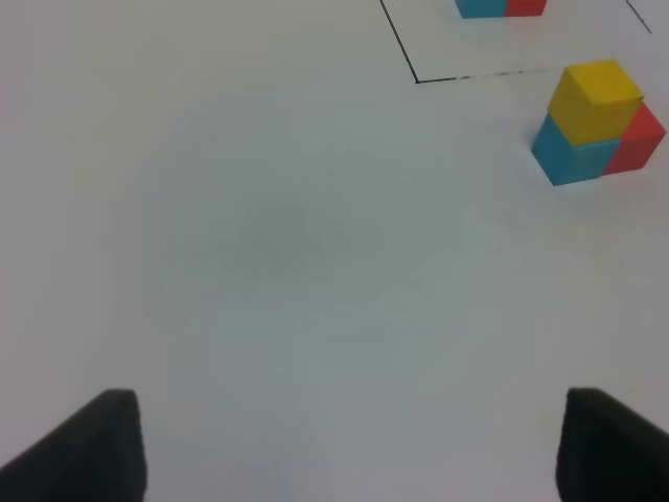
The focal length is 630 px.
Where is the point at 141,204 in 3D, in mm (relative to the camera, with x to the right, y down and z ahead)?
(-129, -33, 413)

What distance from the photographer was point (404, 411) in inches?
13.90

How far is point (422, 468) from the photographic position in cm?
33.6

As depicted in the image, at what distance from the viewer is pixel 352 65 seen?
0.517 m

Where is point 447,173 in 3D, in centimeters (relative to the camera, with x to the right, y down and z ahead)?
(7.8, -6.0, 46.1)

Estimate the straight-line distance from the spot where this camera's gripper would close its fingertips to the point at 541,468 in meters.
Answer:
0.036

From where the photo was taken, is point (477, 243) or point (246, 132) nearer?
point (477, 243)

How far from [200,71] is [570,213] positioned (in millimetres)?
296

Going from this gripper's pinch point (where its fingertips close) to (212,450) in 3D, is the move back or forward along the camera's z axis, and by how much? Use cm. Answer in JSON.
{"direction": "forward", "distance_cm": 20.6}

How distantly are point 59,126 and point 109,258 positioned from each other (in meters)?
0.121

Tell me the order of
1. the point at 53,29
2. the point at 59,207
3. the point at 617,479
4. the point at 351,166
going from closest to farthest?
the point at 617,479, the point at 59,207, the point at 351,166, the point at 53,29

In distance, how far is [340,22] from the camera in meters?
0.547

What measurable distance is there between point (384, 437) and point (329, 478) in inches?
1.44

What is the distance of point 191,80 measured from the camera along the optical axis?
48.5cm

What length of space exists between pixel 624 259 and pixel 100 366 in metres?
0.339

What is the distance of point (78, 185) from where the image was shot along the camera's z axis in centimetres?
41.7

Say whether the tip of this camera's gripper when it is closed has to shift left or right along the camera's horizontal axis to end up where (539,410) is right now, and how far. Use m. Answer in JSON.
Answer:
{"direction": "right", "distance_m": 0.030}

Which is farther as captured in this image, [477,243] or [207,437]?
[477,243]

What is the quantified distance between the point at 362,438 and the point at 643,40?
0.462 metres

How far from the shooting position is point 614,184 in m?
0.472

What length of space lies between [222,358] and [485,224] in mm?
200

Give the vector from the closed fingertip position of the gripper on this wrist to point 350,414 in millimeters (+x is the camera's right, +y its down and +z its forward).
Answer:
(2, 57, 225)

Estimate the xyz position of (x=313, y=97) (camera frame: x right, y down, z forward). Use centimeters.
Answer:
(-2.1, -12.1, 48.9)

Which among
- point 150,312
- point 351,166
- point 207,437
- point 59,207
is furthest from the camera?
point 351,166

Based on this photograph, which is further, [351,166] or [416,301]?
[351,166]

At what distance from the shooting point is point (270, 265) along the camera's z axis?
0.398m

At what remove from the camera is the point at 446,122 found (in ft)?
1.608
